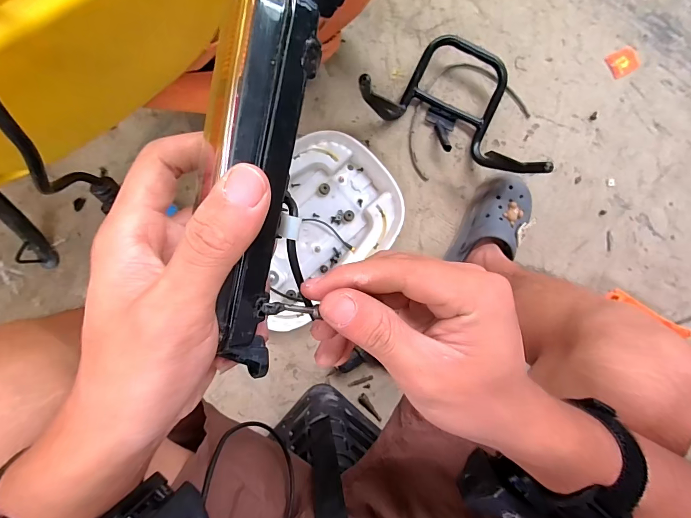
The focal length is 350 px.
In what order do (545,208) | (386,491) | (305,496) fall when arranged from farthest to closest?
(545,208), (305,496), (386,491)

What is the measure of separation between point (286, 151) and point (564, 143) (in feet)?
2.605

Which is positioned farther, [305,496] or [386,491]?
[305,496]

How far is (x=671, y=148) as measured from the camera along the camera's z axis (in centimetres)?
76.5

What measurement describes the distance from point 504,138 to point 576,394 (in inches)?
23.09

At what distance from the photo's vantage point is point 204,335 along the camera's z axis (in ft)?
0.422

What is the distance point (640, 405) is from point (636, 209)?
69.7 cm

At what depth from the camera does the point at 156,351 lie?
0.119 metres

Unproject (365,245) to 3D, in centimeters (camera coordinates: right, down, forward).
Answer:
(3.8, -2.5, 65.6)

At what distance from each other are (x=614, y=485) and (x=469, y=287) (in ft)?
0.474

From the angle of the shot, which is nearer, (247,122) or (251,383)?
(247,122)

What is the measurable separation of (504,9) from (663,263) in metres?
0.631

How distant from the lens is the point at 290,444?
0.547 meters

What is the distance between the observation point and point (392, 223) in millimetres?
652

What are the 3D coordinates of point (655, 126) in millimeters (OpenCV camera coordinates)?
(675, -289, 771)

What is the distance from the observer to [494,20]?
72.8 cm

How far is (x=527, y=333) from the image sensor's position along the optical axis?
386 mm

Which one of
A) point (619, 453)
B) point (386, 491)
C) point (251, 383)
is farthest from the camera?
point (251, 383)

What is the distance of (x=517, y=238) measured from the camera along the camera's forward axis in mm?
654

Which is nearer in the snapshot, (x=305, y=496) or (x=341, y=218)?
(x=305, y=496)

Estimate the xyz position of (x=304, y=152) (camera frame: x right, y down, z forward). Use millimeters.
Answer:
(-75, -194, 645)

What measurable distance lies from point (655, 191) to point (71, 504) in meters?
1.028

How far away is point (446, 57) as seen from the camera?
2.329 ft
